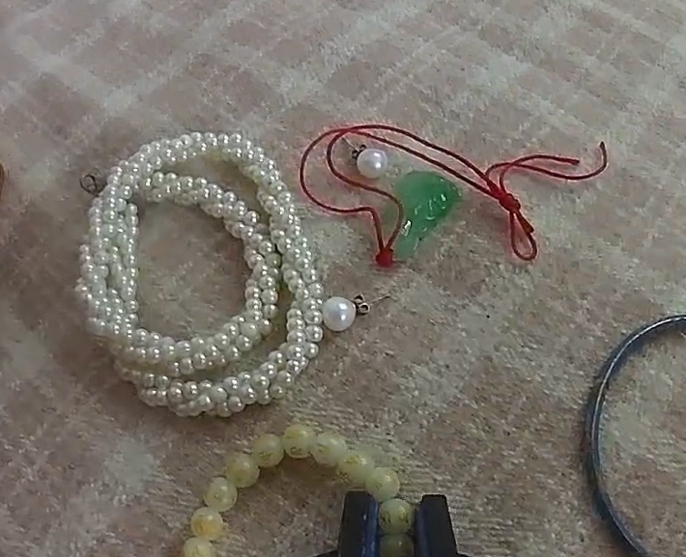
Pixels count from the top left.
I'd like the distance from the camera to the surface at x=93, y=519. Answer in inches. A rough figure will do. 5 in
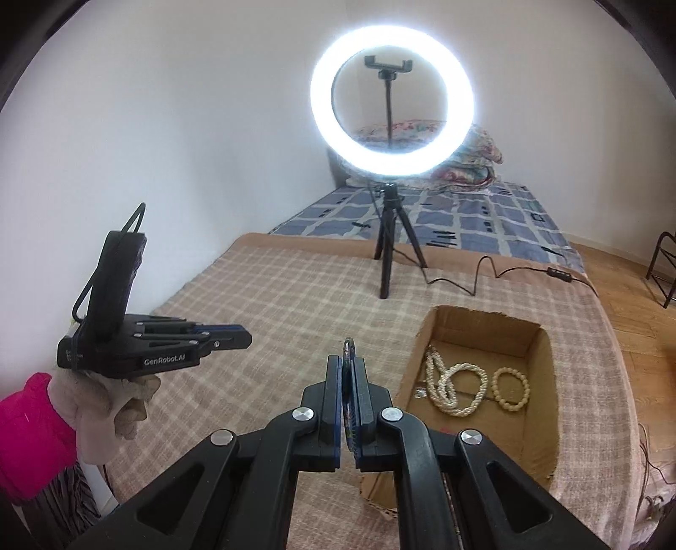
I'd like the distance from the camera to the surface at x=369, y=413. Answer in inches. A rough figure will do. 3 in
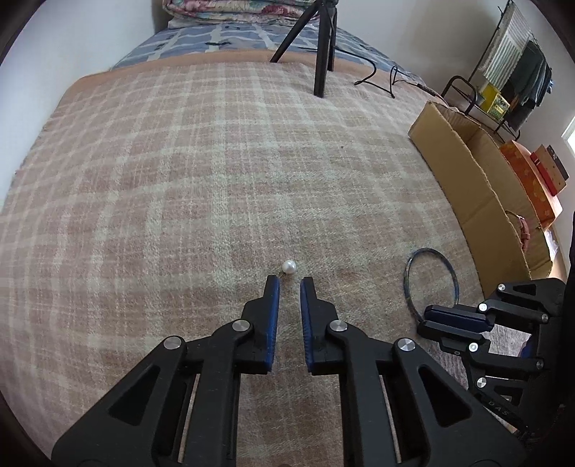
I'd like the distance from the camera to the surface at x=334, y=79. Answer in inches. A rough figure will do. 12 in
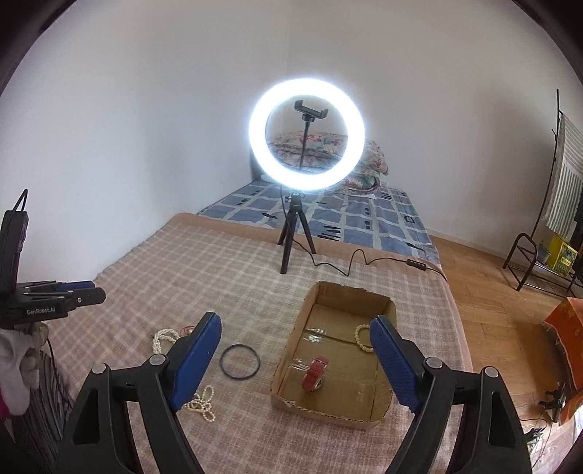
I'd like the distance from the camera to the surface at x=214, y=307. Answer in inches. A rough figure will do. 18 in
